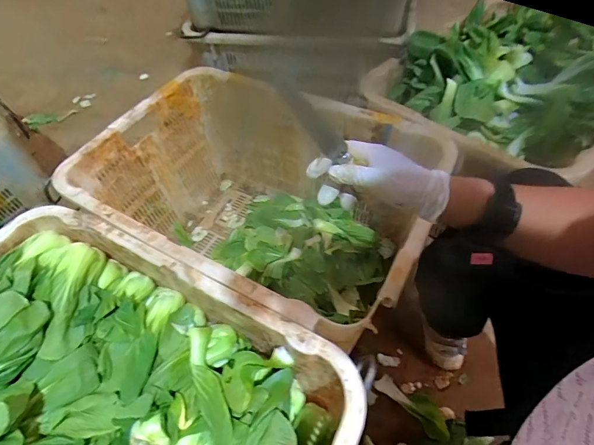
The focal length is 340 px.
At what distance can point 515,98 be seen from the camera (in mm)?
714

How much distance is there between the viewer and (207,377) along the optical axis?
52.6cm

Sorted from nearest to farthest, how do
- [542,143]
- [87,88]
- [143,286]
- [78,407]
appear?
1. [78,407]
2. [143,286]
3. [542,143]
4. [87,88]

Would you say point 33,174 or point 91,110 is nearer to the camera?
point 33,174

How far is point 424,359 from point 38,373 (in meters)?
0.710

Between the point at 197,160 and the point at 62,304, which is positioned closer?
the point at 62,304

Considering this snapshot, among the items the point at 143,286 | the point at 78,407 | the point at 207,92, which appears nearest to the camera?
the point at 78,407

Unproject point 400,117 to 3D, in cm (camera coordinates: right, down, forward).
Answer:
(20.1, -20.5, 67.6)

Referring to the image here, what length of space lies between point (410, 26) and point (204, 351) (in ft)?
2.670

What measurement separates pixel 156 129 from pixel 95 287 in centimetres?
41.2

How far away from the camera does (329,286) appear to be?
2.476 feet

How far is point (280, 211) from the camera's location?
951 mm

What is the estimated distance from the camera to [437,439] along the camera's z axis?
25.87 inches

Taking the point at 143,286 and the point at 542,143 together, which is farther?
the point at 542,143

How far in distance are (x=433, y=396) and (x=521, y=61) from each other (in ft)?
2.381

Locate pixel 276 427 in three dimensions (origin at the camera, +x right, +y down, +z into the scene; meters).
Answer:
(-0.029, 0.289, 0.485)

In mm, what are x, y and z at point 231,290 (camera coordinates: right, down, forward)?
(-95, 98, 494)

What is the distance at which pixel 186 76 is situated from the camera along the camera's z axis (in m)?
0.834

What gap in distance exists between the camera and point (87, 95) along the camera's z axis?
1.393 metres

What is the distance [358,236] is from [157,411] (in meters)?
0.551

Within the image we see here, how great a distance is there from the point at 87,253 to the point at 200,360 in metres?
0.266

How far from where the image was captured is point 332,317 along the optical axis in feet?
2.385

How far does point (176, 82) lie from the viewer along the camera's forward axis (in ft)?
2.778
